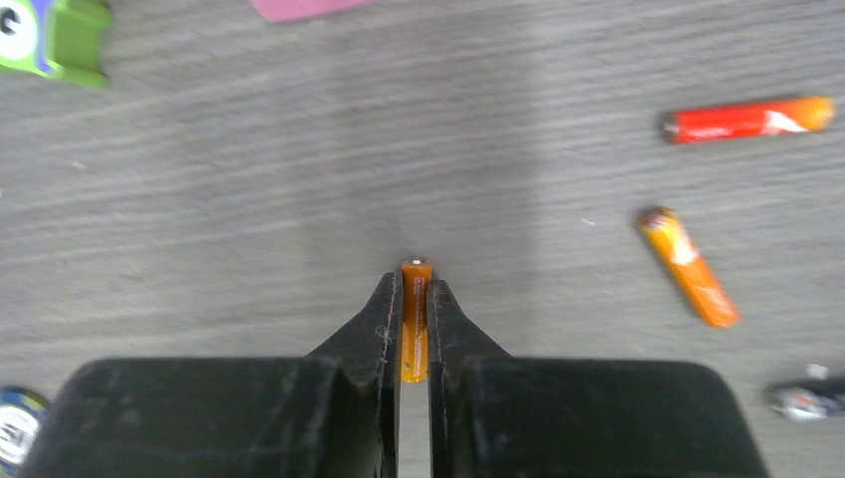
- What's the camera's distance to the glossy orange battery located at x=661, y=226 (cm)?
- Approximately 13.6 cm.
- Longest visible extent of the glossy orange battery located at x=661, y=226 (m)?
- Approximately 0.045 m.
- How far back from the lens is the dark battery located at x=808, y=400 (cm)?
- Approximately 14.4 cm.
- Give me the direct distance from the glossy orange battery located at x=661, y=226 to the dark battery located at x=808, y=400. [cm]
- Approximately 8.0 cm.
